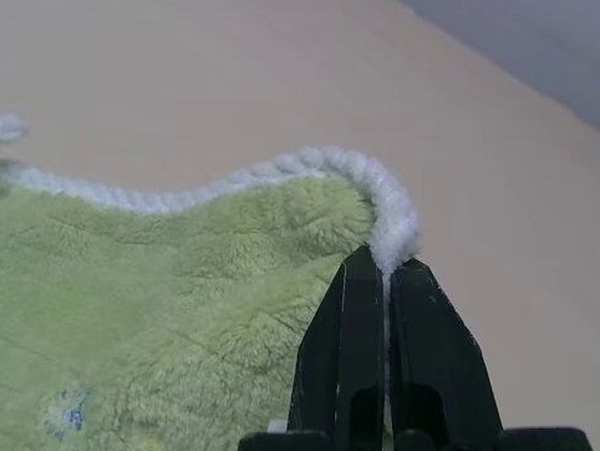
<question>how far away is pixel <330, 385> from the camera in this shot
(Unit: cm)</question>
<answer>8.1 cm</answer>
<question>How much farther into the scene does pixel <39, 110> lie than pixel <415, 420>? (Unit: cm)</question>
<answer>26.2 cm</answer>
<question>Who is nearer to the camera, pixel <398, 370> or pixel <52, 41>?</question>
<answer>Pixel <398, 370></answer>
